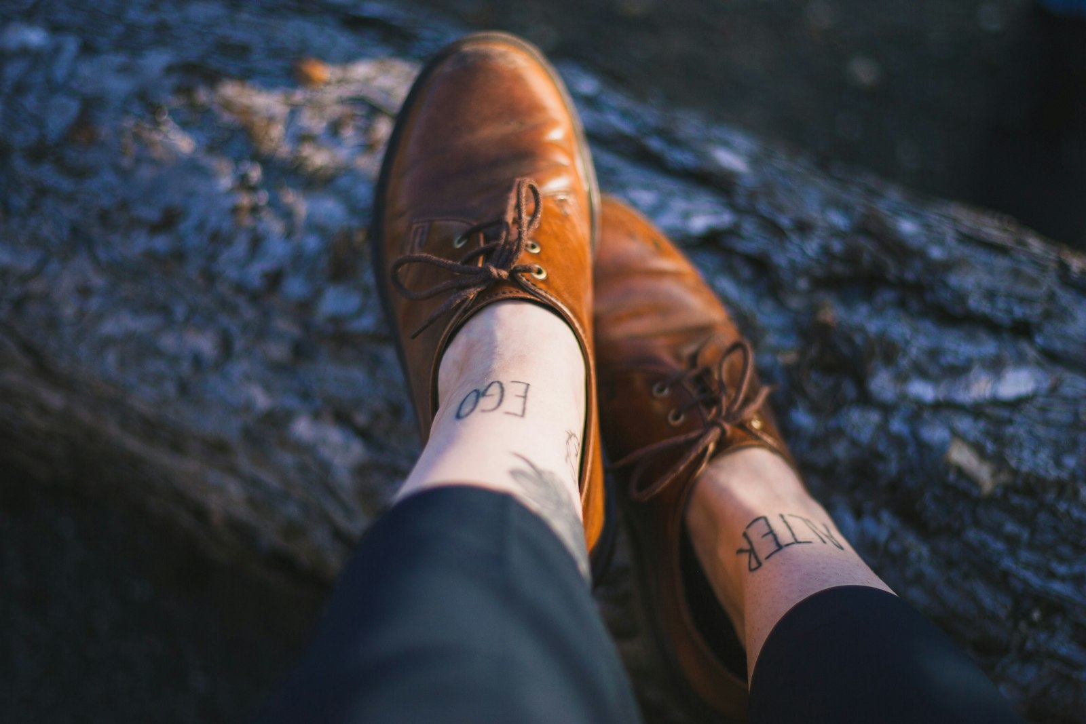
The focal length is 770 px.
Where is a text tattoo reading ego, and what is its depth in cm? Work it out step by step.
Pixel: (495, 399)
Edge pixels: (456, 407), (527, 394)
Apparent span = √((527 - 456)² + (407 - 394)²) = 72 px
Real span ≈ 2.8 cm
Distance = focal length · real span / apparent span = 770 · 2.8 / 72 = 29.9 cm
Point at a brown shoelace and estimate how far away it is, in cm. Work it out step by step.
Pixel: (715, 425)
Edge pixels: (632, 497), (752, 352)
Apparent span = √((752 - 632)² + (497 - 352)²) = 188 px
Real span ≈ 9.5 cm
Distance = focal length · real span / apparent span = 770 · 9.5 / 188 = 38.9 cm
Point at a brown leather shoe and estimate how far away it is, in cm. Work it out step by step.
Pixel: (488, 215)
Edge pixels: (470, 37), (592, 549)
Apparent span = √((592 - 470)² + (549 - 37)²) = 526 px
Real span ≈ 27.8 cm
Distance = focal length · real span / apparent span = 770 · 27.8 / 526 = 40.7 cm
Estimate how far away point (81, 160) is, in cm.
40.6
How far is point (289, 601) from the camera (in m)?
0.507
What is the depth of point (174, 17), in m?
0.456
